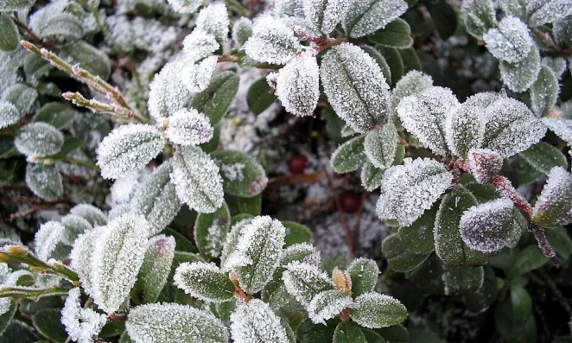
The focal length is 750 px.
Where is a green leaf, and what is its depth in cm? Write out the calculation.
Location: (451, 230)
Edge pixels: (453, 190), (457, 264)
Apparent size = sqrt((457 - 453)^2 + (264 - 190)^2) = 74 px
True size: about 1.7 cm
Depth = focal length * true size / apparent size = 750 * 1.7 / 74 = 17.2 cm
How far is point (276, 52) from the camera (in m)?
0.171
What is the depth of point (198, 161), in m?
0.186
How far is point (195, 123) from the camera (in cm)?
18.1
